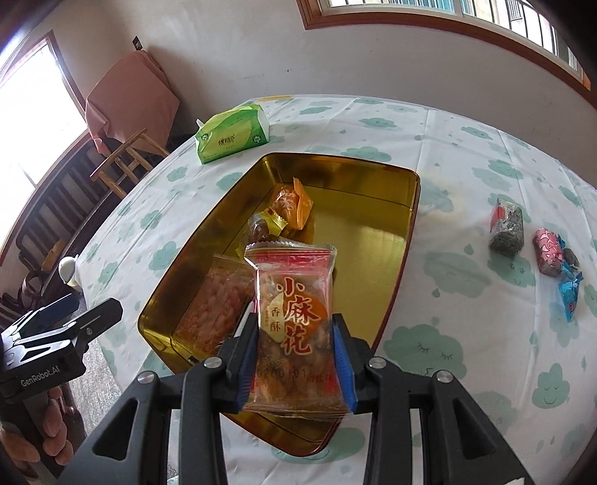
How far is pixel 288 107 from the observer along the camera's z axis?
1.559 feet

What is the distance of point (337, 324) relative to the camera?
0.105 metres

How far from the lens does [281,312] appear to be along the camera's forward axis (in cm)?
11.2

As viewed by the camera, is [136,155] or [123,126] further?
[123,126]

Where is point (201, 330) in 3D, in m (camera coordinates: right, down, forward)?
(-0.077, 0.061, 0.174)

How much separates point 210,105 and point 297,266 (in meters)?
2.066

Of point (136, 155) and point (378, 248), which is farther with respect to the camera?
point (136, 155)

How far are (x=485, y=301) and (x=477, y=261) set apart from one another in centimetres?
4.1

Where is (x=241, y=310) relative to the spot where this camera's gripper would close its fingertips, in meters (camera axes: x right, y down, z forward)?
(-0.045, 0.008, 0.055)

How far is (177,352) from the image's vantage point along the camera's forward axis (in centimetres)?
17.3

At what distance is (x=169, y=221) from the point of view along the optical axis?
316mm

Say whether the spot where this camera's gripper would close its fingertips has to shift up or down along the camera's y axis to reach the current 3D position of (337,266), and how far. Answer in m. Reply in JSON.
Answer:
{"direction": "up", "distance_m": 0.028}

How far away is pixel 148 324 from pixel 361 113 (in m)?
0.480

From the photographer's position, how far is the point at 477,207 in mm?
198

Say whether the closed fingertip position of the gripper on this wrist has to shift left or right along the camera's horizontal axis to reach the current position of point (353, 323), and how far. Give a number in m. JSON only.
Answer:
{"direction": "right", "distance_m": 0.047}

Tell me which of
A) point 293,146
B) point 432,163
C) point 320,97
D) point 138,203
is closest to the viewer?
point 432,163

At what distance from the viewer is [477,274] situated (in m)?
0.161

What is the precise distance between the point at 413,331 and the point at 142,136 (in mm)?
1382

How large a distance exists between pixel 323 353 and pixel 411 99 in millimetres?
1192

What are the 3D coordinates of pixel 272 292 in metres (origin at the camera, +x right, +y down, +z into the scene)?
(-0.012, 0.018, 0.120)

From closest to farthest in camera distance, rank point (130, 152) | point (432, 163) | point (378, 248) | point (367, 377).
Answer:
point (367, 377), point (378, 248), point (432, 163), point (130, 152)

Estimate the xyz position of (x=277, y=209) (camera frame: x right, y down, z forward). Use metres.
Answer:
(-0.017, -0.048, 0.221)

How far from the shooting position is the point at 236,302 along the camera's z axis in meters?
0.185

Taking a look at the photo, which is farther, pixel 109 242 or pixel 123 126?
pixel 123 126

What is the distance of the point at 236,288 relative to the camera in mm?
190

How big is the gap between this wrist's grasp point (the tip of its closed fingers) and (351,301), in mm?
72

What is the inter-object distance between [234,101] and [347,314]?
1.813 meters
